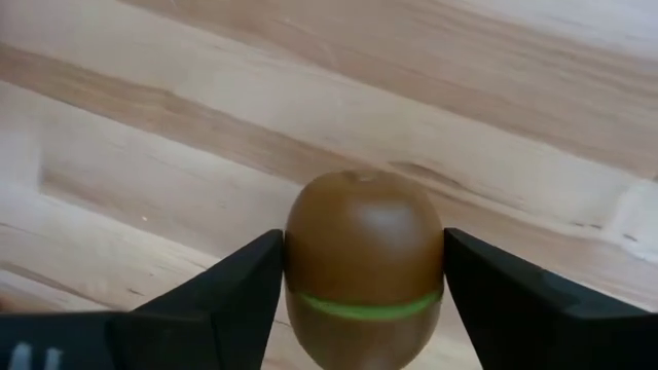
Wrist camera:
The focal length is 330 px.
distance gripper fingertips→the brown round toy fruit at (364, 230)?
2.7 centimetres
